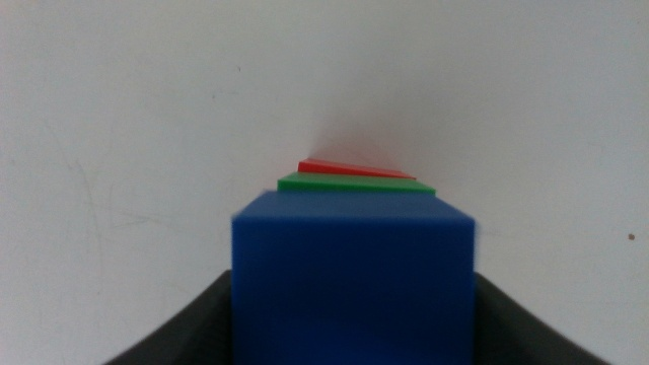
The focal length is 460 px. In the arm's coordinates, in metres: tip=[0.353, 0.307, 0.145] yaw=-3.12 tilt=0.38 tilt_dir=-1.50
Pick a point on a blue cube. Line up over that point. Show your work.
Blue cube: at (354, 274)
Where the gripper would land: (346, 308)
Error right in the picture ≈ 0.001 m
Error up in the picture ≈ 0.013 m
Picture right, in the arm's axes = (cos(yaw), sin(yaw)) = (cos(-3.12), sin(-3.12)) = (-1.000, -0.022)
Picture up, in the arm's axes = (-sin(yaw), cos(yaw)) = (0.022, -1.000)
Move = error right · picture right + error up · picture up = 0.001 · (-1.000, -0.022) + 0.013 · (0.022, -1.000) = (-0.001, -0.013) m
Target = tip + move = (0.353, 0.307) + (-0.001, -0.013) = (0.352, 0.294) m
Length of the move = √((-0.001)² + (-0.013)²) = 0.013 m
Lined up before the move (within 0.02 m)? 0.013 < 0.02, so yes
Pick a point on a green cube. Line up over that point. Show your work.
Green cube: at (355, 185)
Where the gripper would land: (346, 308)
Error right in the picture ≈ 0.005 m
Error up in the picture ≈ 0.034 m
Picture right, in the arm's axes = (cos(yaw), sin(yaw)) = (cos(-3.12), sin(-3.12)) = (-1.000, -0.022)
Picture up, in the arm's axes = (-sin(yaw), cos(yaw)) = (0.022, -1.000)
Move = error right · picture right + error up · picture up = 0.005 · (-1.000, -0.022) + 0.034 · (0.022, -1.000) = (-0.004, -0.034) m
Target = tip + move = (0.353, 0.307) + (-0.004, -0.034) = (0.349, 0.273) m
Length of the move = √((-0.004)² + (-0.034)²) = 0.034 m
Lined up before the move (within 0.02 m)? 0.034 ≥ 0.02, so no
